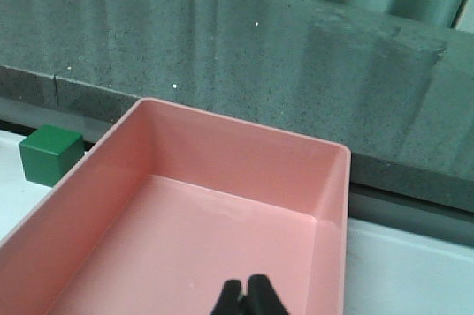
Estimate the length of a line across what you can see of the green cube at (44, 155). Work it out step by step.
Actual size: about 7.3 cm
Edge pixels: (24, 176), (70, 130)
Size in pixels = sqrt((70 - 24)^2 + (176 - 130)^2) = 65 px
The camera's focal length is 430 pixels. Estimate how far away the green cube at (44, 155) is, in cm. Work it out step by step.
Distance = focal length * actual size / size in pixels = 430 * 7.3 / 65 = 48.3 cm
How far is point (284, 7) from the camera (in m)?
0.913
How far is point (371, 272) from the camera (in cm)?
48.0
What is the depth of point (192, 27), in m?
0.723
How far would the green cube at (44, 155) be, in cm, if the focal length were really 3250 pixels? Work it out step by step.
Distance = focal length * actual size / size in pixels = 3250 * 7.3 / 65 = 365.0 cm
